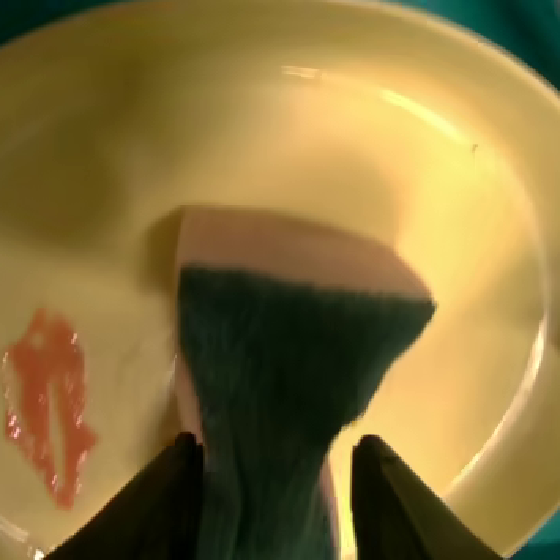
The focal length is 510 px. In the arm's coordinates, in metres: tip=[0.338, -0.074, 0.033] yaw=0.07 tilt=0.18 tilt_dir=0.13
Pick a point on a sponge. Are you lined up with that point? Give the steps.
Sponge: at (276, 355)
Where the gripper would land: (271, 451)
Error right in the picture ≈ 0.001 m
Error up in the picture ≈ 0.018 m
Picture right, in the arm's axes = (cos(yaw), sin(yaw)) = (cos(0.07), sin(0.07)) = (0.998, 0.070)
Picture up, in the arm's axes = (-sin(yaw), cos(yaw)) = (-0.070, 0.998)
Move = error right × picture right + error up × picture up = 0.001 × (0.998, 0.070) + 0.018 × (-0.070, 0.998) = (0.000, 0.018) m
New position = tip + move = (0.338, -0.074) + (0.000, 0.018) = (0.338, -0.056) m
Length of the move = √(0.000² + 0.018²) = 0.018 m
Lined up (within 0.02 m)? 0.018 < 0.02, so yes
